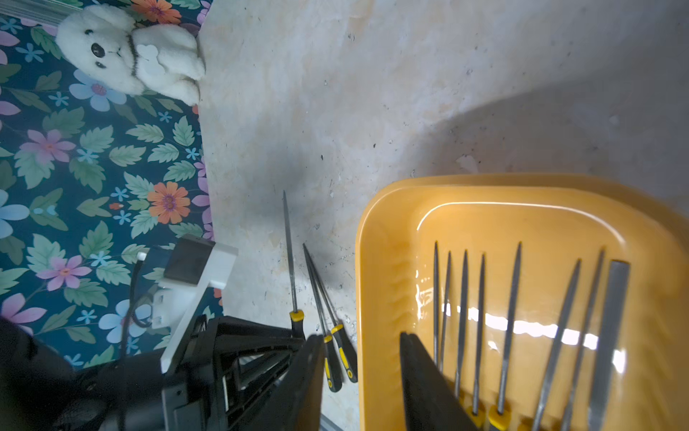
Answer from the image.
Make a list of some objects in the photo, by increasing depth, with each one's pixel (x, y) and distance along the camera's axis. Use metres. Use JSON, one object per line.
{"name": "yellow plastic tray", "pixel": [558, 220], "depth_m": 0.150}
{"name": "white plush dog", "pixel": [103, 41], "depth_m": 0.445}

